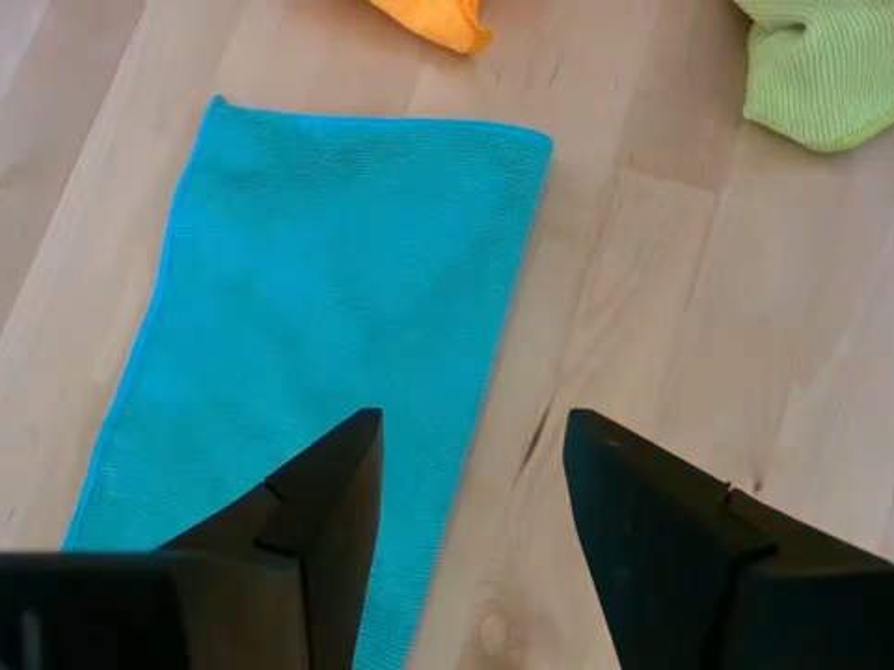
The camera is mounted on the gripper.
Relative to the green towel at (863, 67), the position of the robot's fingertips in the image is lower.
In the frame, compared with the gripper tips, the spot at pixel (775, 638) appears lower.
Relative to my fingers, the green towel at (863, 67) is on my right.
